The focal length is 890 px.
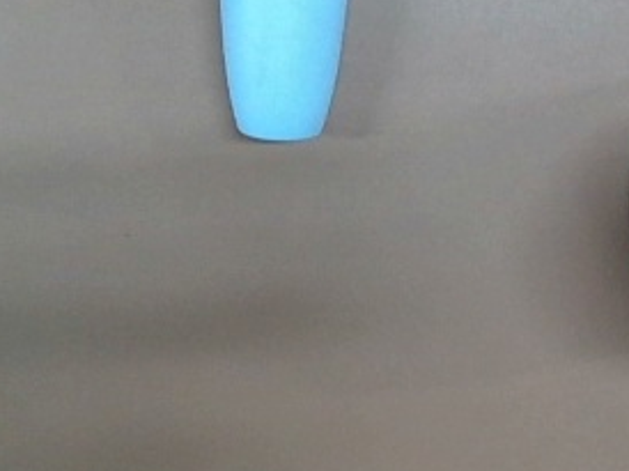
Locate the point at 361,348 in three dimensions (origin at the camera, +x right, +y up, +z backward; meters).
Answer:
(0.034, -0.079, -0.626)

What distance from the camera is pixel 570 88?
57.0cm

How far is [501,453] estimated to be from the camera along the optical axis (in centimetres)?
63.5

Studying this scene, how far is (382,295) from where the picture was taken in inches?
24.22

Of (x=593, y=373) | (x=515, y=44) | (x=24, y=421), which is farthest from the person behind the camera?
(x=24, y=421)

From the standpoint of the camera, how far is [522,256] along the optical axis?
1.967 feet

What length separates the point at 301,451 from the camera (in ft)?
2.127

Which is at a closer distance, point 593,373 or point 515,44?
point 515,44

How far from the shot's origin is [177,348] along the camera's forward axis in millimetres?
638

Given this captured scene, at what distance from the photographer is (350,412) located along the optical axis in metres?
0.638

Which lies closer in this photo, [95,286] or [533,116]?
[533,116]

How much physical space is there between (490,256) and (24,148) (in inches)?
12.66

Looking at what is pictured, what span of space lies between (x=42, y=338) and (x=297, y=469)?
0.204 meters

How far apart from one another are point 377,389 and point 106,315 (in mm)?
197

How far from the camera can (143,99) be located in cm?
59.9

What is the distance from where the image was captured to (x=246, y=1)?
523mm

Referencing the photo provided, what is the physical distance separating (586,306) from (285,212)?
21.8 cm

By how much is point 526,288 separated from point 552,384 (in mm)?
75

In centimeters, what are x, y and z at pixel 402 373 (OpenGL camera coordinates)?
(6.3, -9.8, -62.8)

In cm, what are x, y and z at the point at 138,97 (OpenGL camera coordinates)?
(-11.4, 9.0, -59.9)

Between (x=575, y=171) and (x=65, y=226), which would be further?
(x=65, y=226)

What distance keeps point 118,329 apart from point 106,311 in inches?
0.60

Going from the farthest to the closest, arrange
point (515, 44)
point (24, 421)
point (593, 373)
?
1. point (24, 421)
2. point (593, 373)
3. point (515, 44)
